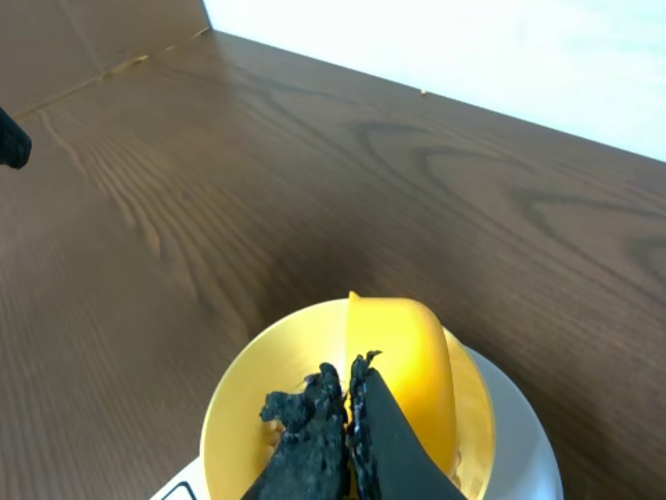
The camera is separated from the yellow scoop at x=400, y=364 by 12 cm.
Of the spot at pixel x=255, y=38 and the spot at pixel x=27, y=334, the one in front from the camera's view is the spot at pixel x=27, y=334.
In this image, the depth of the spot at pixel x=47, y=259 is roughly 44 cm.
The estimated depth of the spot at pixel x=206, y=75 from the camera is 70 cm.
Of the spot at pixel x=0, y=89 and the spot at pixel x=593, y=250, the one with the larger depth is the spot at pixel x=0, y=89.
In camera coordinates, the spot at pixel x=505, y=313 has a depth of 30 cm.
